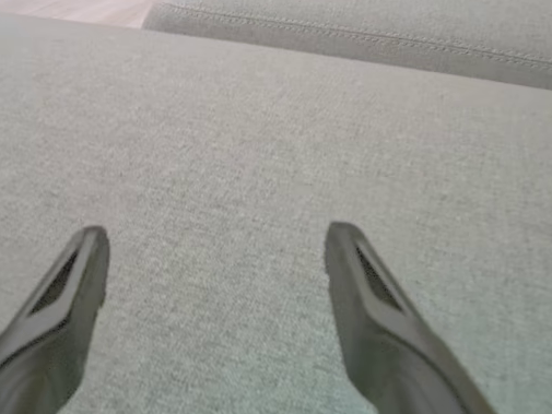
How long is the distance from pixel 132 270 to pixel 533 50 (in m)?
0.47

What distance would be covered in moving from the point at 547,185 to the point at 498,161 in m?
0.02

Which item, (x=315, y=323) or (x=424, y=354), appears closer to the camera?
(x=424, y=354)

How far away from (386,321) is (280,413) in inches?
2.63

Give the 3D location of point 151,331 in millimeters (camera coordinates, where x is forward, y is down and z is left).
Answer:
(156, 37, 37)

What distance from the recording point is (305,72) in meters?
0.33

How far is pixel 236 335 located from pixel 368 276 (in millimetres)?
74

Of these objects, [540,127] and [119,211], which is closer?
[119,211]

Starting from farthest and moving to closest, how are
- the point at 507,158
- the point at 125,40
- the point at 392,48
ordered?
the point at 392,48 → the point at 125,40 → the point at 507,158

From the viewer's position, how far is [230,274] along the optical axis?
0.17 m

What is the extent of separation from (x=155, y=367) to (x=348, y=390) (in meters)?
0.05

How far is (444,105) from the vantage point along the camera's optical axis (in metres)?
0.29

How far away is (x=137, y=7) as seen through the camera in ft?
5.46

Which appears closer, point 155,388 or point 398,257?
point 155,388

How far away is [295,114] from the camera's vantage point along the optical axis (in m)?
0.27

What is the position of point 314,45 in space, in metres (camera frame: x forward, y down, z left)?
(0.554, -0.165, -0.038)

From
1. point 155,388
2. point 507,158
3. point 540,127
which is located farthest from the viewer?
point 540,127

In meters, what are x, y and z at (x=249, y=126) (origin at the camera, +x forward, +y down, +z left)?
(0.255, -0.038, 0.013)

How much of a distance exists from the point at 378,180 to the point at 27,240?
0.14 metres

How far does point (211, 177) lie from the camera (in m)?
0.22

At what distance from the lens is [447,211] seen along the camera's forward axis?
0.21 metres

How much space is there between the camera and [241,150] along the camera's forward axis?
23.7 centimetres

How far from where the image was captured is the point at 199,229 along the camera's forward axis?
19.1cm
